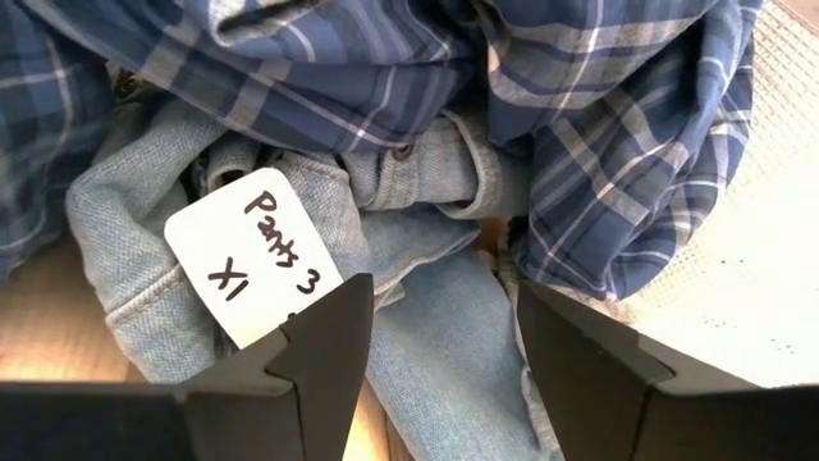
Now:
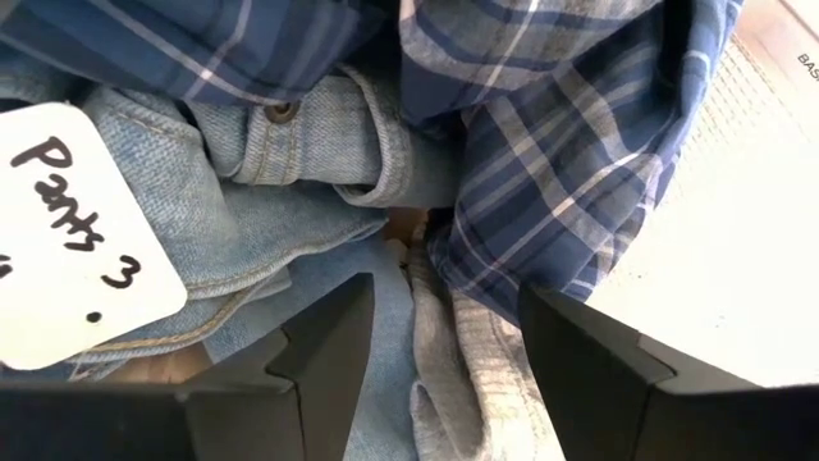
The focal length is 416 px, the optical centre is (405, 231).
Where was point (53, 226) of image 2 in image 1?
[269, 251]
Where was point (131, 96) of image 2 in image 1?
[309, 156]
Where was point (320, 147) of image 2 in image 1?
[430, 174]
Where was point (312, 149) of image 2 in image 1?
[425, 176]
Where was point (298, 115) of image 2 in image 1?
[413, 152]
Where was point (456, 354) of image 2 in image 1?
hidden
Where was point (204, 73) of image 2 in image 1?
[359, 132]
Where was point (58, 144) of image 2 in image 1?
[268, 195]
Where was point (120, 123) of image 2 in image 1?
[304, 175]
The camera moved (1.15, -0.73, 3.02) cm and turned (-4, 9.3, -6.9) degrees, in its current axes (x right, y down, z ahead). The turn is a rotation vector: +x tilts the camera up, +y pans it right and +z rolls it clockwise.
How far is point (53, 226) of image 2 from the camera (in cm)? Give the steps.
In image 1: (269, 251)
Lens distortion: small
With the camera's turn undone = (269, 251) rotated by (4, -9.3, 6.9) degrees = (190, 200)
Parallax in x = 190 − 53 = 137 px
Pixels from centre = 190 − 405 = -215 px
Depth = (focal length × move right − pixels from centre × move ahead) ÷ parallax = (416 × 1.15 − (-215) × 3.02) ÷ 137 = (478.4 − (-649.3)) ÷ 137 = 1127.7 ÷ 137 = 8.2 cm
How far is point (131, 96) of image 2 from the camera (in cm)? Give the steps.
In image 1: (309, 156)
Lens distortion: small
With the camera's turn undone = (309, 156) rotated by (4, -9.3, 6.9) degrees = (245, 105)
Parallax in x = 245 − 131 = 114 px
Pixels from centre = 245 − 405 = -160 px
Depth = (focal length × move right − pixels from centre × move ahead) ÷ parallax = (416 × 1.15 − (-160) × 3.02) ÷ 114 = (478.4 − (-483.2)) ÷ 114 = 961.6 ÷ 114 = 8.4 cm
